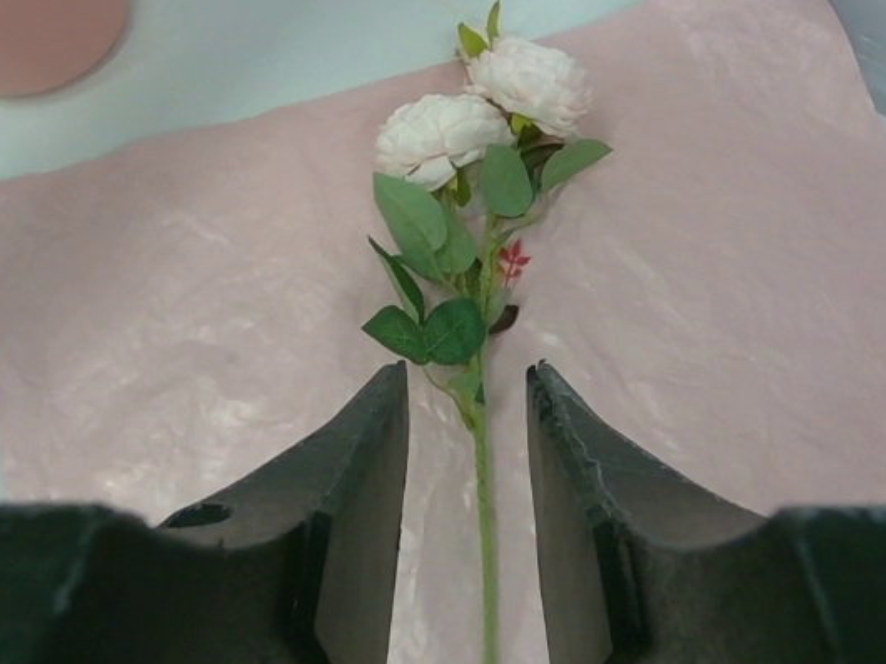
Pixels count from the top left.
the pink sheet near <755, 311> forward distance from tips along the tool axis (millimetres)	168
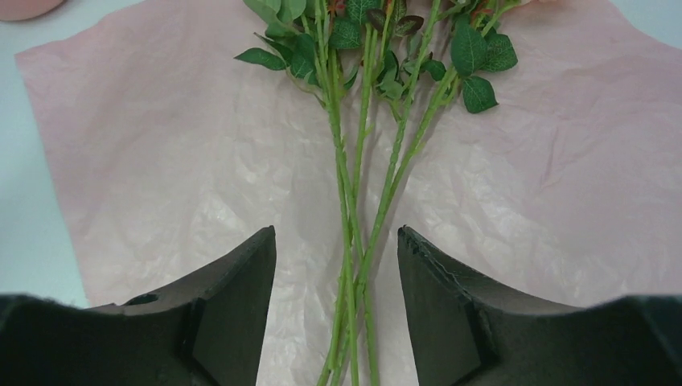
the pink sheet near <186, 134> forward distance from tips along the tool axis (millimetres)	155
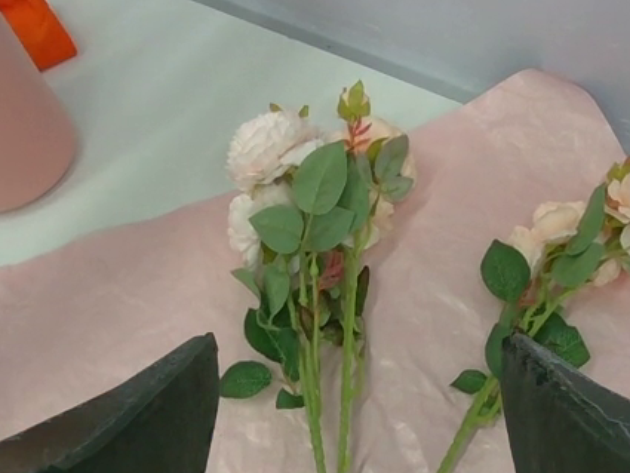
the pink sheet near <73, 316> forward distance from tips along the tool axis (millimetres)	193
